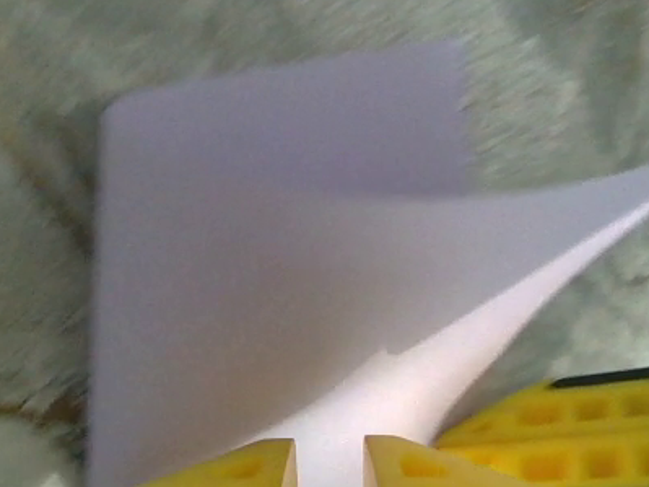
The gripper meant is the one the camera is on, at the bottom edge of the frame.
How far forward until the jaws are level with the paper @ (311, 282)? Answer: 3.7 cm
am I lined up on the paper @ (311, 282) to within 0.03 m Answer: yes
